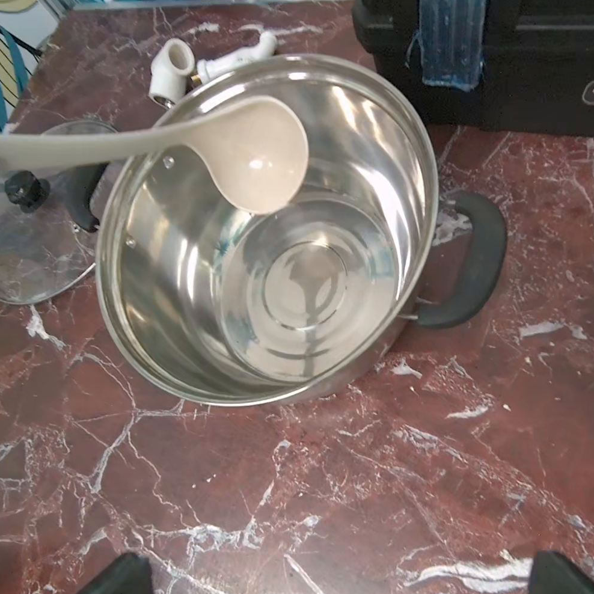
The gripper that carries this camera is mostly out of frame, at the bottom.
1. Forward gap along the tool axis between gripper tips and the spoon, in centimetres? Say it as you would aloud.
Twenty-nine centimetres
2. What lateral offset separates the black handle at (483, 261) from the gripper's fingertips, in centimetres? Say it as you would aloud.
Right: eight centimetres
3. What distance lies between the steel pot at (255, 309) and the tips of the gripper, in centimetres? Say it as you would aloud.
Thirty-three centimetres
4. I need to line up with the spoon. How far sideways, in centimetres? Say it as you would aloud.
Left: seven centimetres
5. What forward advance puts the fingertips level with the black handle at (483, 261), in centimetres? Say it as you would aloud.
Sixteen centimetres
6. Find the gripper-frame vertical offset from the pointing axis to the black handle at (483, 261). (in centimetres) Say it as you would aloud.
Up: two centimetres
